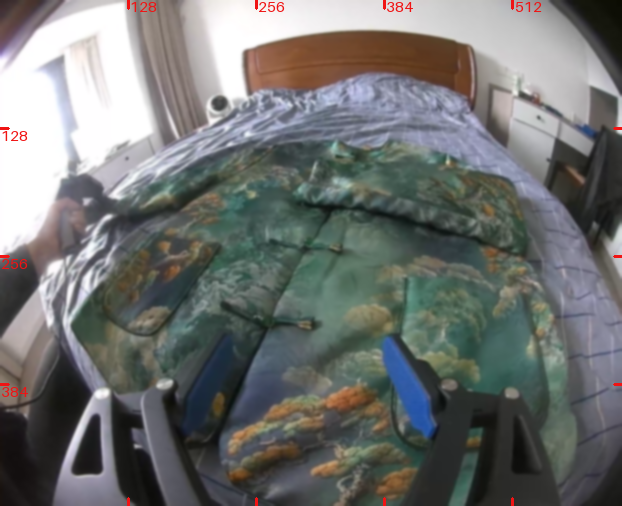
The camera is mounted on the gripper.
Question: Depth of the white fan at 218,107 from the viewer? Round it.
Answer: 191 centimeters

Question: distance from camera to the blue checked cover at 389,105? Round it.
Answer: 113 centimeters

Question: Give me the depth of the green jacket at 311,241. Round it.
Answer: 26 centimeters

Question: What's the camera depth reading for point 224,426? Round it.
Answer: 13 centimeters

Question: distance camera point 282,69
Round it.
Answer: 154 centimeters

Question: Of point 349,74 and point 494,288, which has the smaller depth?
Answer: point 494,288

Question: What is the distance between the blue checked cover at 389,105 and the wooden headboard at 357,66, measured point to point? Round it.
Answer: 62 centimeters

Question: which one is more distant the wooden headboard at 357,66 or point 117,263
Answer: the wooden headboard at 357,66

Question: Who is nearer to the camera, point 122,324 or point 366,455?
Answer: point 366,455

